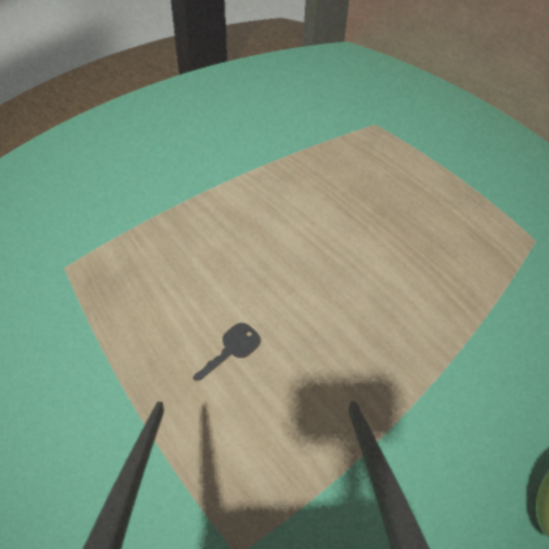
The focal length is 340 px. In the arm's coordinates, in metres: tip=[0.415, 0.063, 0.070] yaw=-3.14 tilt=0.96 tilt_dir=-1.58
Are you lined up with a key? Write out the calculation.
Key: at (233, 347)
Spot straight below the gripper: (255, 431)
Gap right in the image: about -0.014 m
Gap up in the image: about 0.054 m
Image right, in the arm's axes = (cos(yaw), sin(yaw)) = (cos(-3.14), sin(-3.14)) = (-1.000, -0.002)
Image up, in the arm's axes = (-sin(yaw), cos(yaw)) = (0.002, -1.000)
Move = gap right * image right + gap up * image up = -0.014 * (-1.000, -0.002) + 0.054 * (0.002, -1.000) = (0.014, -0.054) m
Target = tip + move = (0.415, 0.063) + (0.014, -0.054) = (0.429, 0.009) m
Length of the move = sqrt(0.014^2 + (-0.054)^2) = 0.056 m
Lined up (within 0.02 m)? 0.056 >= 0.02, so no
